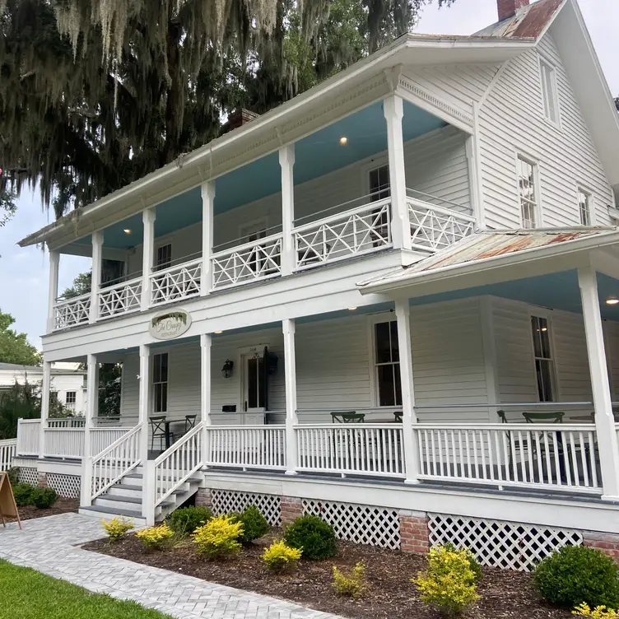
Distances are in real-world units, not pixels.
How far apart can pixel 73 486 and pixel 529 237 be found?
12.5 metres

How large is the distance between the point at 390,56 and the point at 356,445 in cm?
599

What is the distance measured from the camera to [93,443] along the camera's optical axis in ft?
47.8

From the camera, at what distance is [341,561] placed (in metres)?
8.23

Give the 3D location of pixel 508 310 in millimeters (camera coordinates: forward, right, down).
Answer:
(11094, 3668, 23)

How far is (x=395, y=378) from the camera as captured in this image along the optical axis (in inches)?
468

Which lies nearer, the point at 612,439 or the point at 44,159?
the point at 612,439

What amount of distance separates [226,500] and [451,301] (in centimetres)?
565

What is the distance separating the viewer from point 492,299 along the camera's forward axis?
34.7 ft

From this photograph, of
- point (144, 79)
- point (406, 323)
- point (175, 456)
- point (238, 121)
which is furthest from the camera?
point (144, 79)

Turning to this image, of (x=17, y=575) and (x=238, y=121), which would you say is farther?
(x=238, y=121)

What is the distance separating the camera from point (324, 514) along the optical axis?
967 cm

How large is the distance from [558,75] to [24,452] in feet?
58.6

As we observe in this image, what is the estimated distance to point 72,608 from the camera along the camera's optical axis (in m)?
6.29

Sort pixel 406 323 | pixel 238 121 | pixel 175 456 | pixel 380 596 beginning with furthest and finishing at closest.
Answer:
pixel 238 121, pixel 175 456, pixel 406 323, pixel 380 596

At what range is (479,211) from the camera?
11.1 metres

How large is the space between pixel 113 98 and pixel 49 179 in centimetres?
323

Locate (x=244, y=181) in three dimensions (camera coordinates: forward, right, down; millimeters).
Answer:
(13445, -1445, -2863)

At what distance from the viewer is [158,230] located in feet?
58.9

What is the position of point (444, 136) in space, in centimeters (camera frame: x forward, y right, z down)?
(1156, 260, -333)

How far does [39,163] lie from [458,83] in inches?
538

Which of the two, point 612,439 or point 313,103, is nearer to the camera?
point 612,439

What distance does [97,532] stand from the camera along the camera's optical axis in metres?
10.5
